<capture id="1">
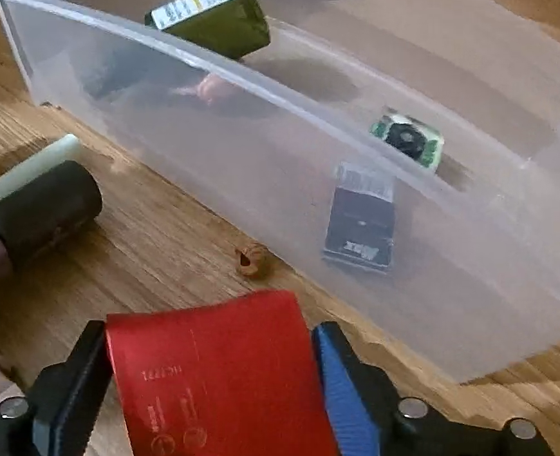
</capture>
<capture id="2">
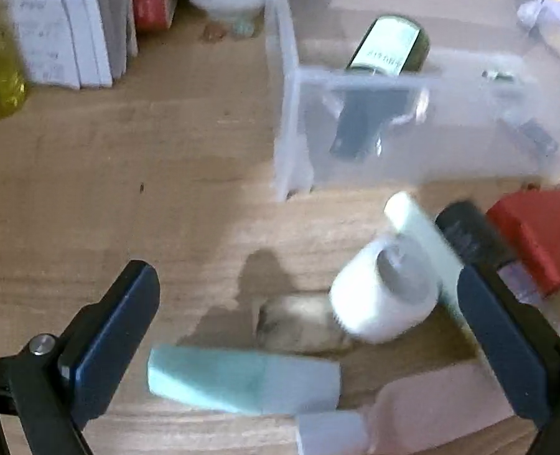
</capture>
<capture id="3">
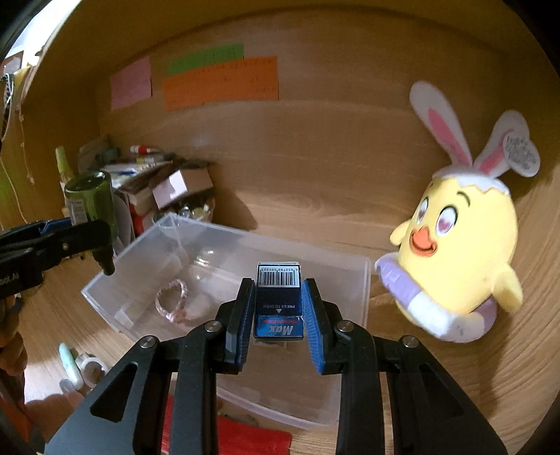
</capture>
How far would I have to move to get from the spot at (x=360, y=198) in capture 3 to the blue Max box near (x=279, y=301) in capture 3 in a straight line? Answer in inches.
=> 8.8
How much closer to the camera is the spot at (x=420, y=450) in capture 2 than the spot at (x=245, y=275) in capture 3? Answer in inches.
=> 6.1
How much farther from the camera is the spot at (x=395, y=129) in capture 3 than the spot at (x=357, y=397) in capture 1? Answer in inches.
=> 5.2
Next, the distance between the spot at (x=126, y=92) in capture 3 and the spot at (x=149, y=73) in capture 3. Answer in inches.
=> 3.3
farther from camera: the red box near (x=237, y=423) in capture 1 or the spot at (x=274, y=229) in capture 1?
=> spot at (x=274, y=229) in capture 1
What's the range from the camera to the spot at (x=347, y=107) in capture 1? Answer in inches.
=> 8.1
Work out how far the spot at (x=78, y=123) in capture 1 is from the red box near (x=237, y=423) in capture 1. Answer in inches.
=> 6.5
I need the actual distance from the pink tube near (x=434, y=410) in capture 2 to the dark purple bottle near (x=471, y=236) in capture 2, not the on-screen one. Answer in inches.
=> 3.0
